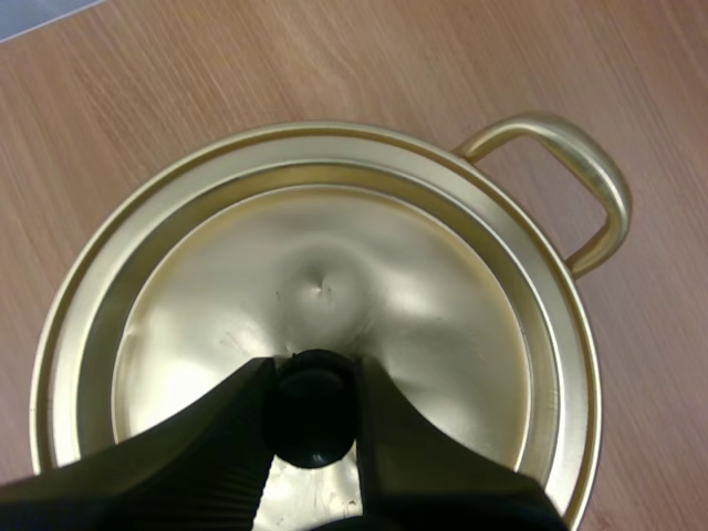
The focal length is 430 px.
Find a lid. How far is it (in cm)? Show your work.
Position in the image: (345, 238)
Endpoints: (64, 284), (590, 336)
Size in the image = sqrt((590 - 64)^2 + (336 - 284)^2) = 529 px
Actual size ≈ 15.8 cm
Distance from the camera = focal length * actual size / size in the image = 430 * 15.8 / 529 = 12.8 cm
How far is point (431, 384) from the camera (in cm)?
13.9
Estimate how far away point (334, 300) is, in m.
0.140
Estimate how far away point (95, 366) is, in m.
0.132
